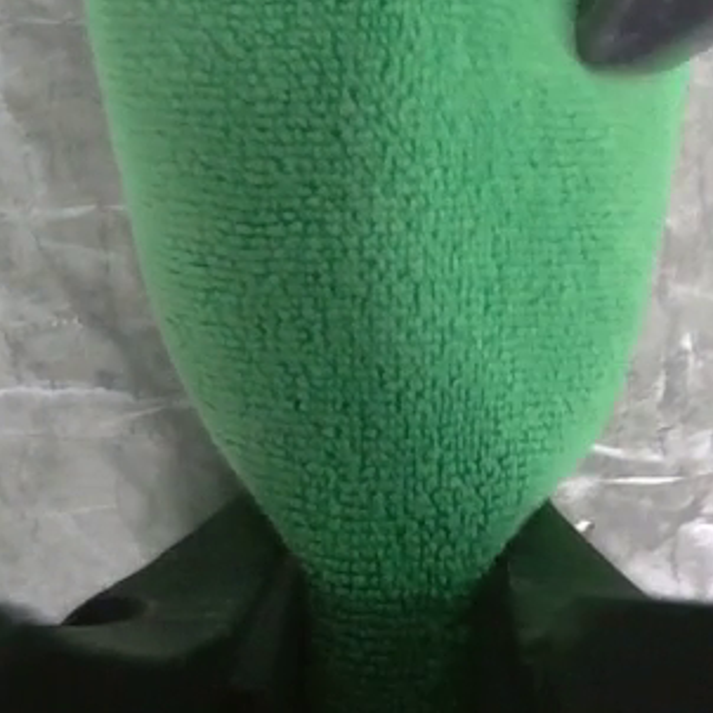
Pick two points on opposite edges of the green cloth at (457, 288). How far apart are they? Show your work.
Physical size ~ 5.8 cm
Endpoints: (170, 350), (657, 245)
Size in pixels = sqrt((657 - 170)**2 + (350 - 245)**2) = 498 px
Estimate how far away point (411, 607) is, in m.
0.100
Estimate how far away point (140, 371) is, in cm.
14.3
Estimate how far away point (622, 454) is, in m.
0.179
